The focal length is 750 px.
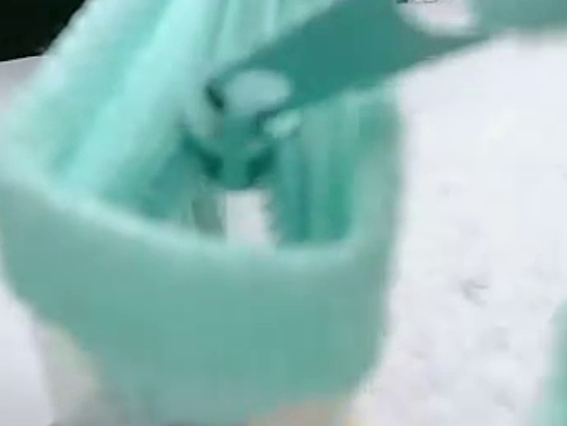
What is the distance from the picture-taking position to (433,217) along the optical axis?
0.354 metres

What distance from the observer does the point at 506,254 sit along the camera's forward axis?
0.337 meters

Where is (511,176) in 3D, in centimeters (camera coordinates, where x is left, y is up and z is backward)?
(-11.1, 1.8, -37.7)

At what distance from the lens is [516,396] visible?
283 millimetres

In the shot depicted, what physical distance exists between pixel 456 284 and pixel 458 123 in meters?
0.117

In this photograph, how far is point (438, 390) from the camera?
28.4cm

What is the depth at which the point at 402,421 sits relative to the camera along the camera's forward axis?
0.273 metres

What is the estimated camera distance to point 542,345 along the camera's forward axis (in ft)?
0.988

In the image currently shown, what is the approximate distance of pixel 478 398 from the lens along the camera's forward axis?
0.282 metres

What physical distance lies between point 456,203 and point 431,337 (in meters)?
0.083

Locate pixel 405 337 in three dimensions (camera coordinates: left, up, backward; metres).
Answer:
(-0.048, -0.050, -0.302)

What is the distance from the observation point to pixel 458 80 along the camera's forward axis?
43.8 centimetres

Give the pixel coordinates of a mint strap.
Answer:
(405, 19)

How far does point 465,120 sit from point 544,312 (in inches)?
5.19
